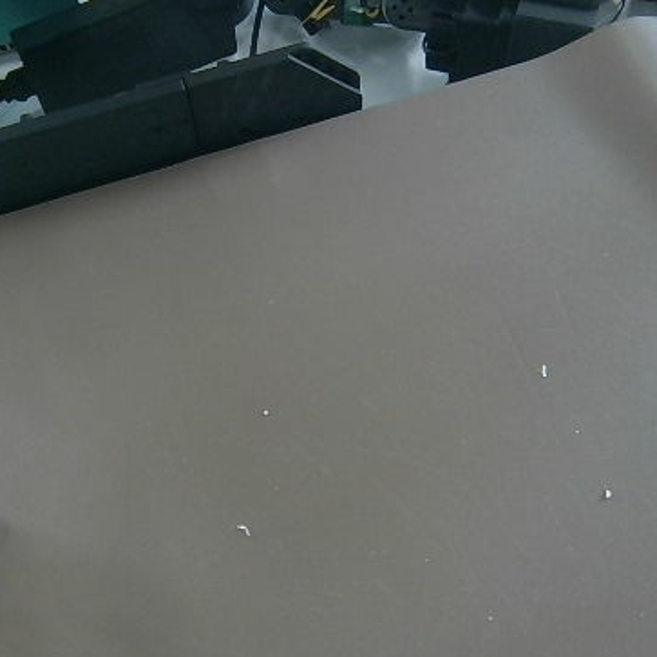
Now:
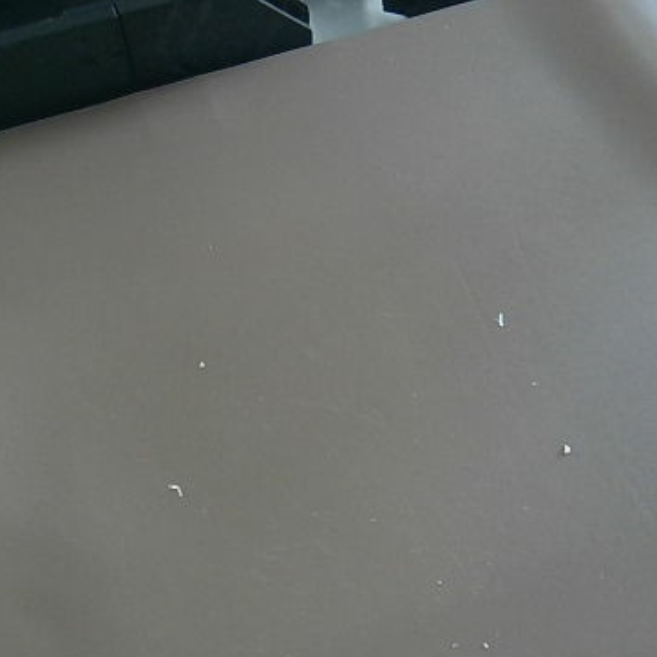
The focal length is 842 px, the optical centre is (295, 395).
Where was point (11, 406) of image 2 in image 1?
[92, 451]
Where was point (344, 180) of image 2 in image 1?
[395, 237]
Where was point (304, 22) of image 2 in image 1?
[356, 88]
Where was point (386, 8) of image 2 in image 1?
[429, 65]
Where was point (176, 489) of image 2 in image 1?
[244, 529]
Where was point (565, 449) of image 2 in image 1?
[606, 494]
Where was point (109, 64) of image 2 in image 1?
[177, 131]
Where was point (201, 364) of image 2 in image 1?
[265, 412]
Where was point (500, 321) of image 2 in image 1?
[543, 372]
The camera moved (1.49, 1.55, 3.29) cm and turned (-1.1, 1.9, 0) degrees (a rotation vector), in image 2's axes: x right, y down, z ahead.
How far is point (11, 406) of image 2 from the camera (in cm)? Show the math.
Same point in image 1: (92, 451)
Lens distortion: small
Corrected for the turn = (92, 451) rotated by (1.1, -1.9, 0) degrees = (62, 435)
Disparity in x = 62 - 11 = 51 px
Pixels from centre = 62 - 295 = -233 px
Depth = (focal length * move right - pixels from centre * move ahead) / disparity = (842 * 1.49 - (-233) * 3.29) / 51 = (1254.58 - (-766.57)) / 51 = 2021.15 / 51 = 39.6 cm
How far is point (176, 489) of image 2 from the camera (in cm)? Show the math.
Same point in image 1: (244, 529)
Lens distortion: small
Corrected for the turn = (244, 529) rotated by (1.1, -1.9, 0) degrees = (216, 513)
Disparity in x = 216 - 176 = 40 px
Pixels from centre = 216 - 295 = -79 px
Depth = (focal length * move right - pixels from centre * move ahead) / disparity = (842 * 1.49 - (-79) * 3.29) / 40 = (1254.58 - (-259.91)) / 40 = 1514.49 / 40 = 37.9 cm
